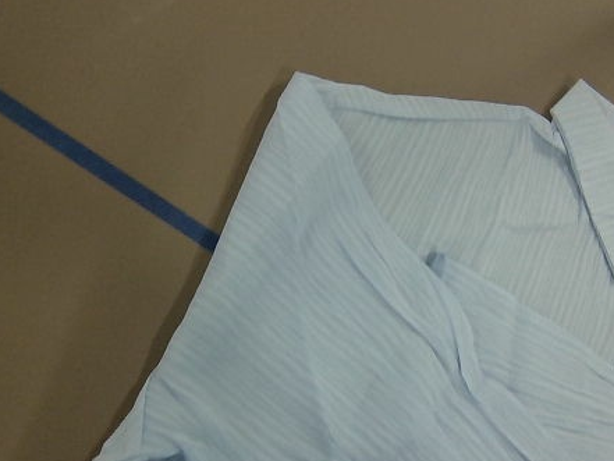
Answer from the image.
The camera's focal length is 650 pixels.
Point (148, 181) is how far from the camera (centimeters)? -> 33.5
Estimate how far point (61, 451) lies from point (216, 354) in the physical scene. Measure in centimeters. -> 8.2
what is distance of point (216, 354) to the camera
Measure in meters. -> 0.319
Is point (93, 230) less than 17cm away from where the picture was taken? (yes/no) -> No
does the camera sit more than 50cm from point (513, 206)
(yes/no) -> No
